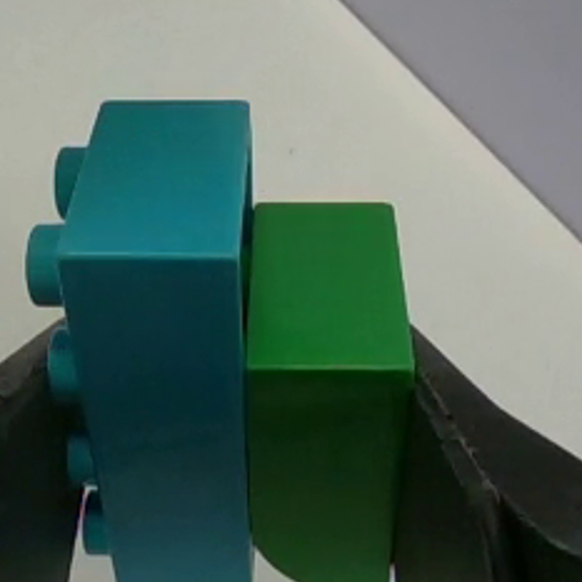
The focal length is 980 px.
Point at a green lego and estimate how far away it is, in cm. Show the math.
Pixel: (330, 360)
Edges: (248, 402), (410, 402)
Apparent size = 410 − 248 = 162 px
Physical size ≈ 1.9 cm
Distance = focal length × physical size ÷ apparent size = 980 × 1.9 ÷ 162 = 11.5 cm
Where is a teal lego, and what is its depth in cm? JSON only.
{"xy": [146, 261], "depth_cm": 9.9}
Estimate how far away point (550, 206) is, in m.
0.64
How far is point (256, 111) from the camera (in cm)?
57.9
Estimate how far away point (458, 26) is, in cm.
63.7
